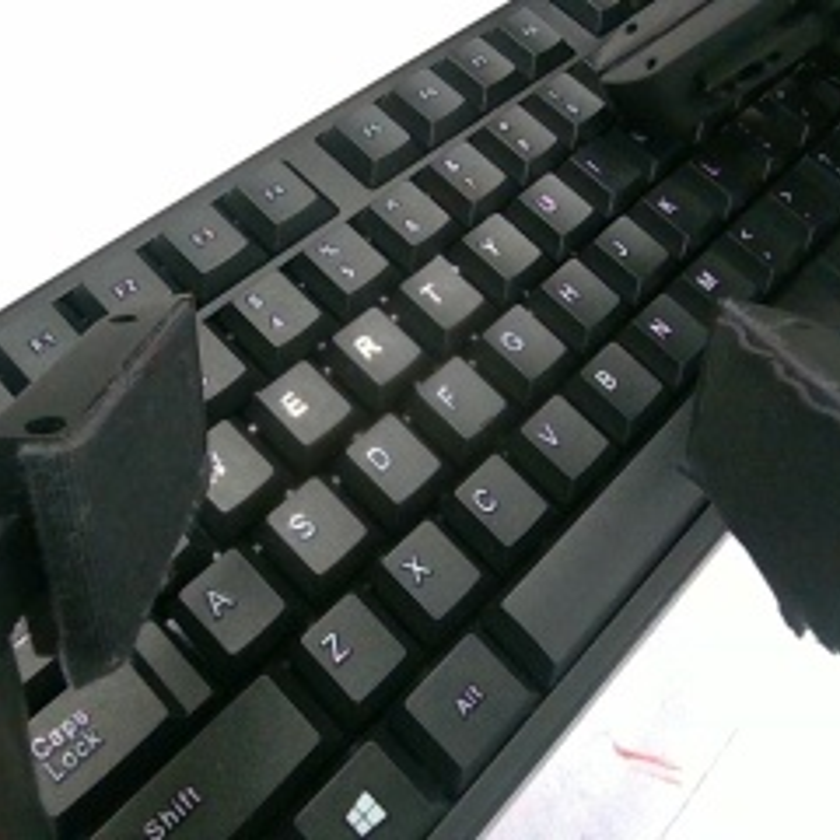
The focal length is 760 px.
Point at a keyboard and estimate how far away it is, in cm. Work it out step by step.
Position in the image: (456, 264)
Opposite edges: (306, 126), (629, 646)
Size in pixels = √((629 − 306)² + (646 − 126)²) = 612 px
True size ≈ 13.0 cm
Distance from the camera = focal length × true size ÷ size in pixels = 760 × 13.0 ÷ 612 = 16.1 cm
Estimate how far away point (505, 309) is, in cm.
16.2
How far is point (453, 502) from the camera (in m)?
0.139
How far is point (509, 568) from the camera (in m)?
0.139
